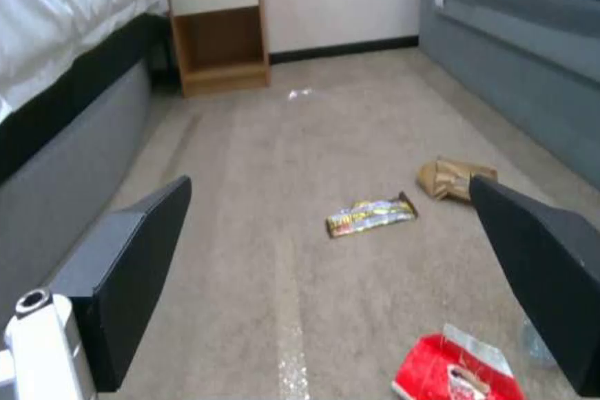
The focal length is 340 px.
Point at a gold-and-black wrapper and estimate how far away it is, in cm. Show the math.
Position in the image: (370, 215)
Edge pixels: (327, 225), (412, 204)
Apparent span = √((412 - 327)² + (225 - 204)²) = 88 px
Physical span ≈ 20.5 cm
Depth = focal length · physical span / apparent span = 340 · 20.5 / 88 = 79.2 cm
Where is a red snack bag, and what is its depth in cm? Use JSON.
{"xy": [458, 376], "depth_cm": 43.2}
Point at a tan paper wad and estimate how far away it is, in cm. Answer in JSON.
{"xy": [452, 178], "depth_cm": 78.2}
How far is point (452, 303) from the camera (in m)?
0.578
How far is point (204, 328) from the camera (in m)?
0.581
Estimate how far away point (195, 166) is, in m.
1.028
